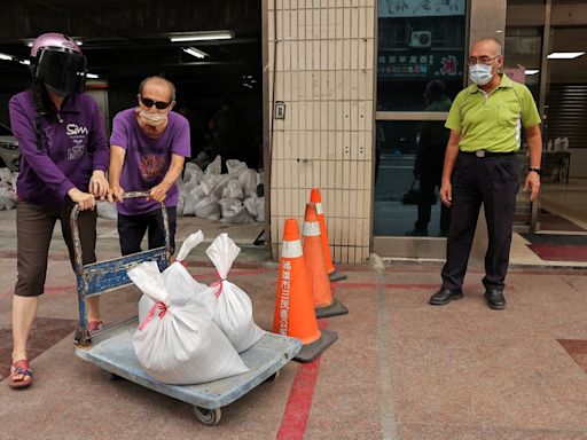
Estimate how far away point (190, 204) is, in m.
8.352
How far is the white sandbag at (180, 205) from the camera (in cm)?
840.6
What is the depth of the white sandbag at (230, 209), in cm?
808.6
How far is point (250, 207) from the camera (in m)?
7.867
